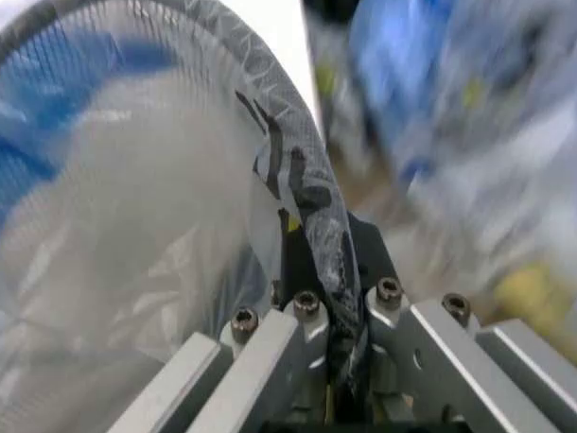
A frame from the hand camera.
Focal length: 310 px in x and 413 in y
**Question:** Which is further off, point [284, 18] or point [346, 34]?
**Answer:** Point [346, 34].

**Question:** how far away is point [298, 24] from point [284, 18]
No need to be exact. Write numbers in words.
**Answer:** Twenty-one millimetres.

**Question:** please estimate depth for point [379, 26]
No need to be exact. Write numbers in words.
**Answer:** Five hundred ninety-nine millimetres.

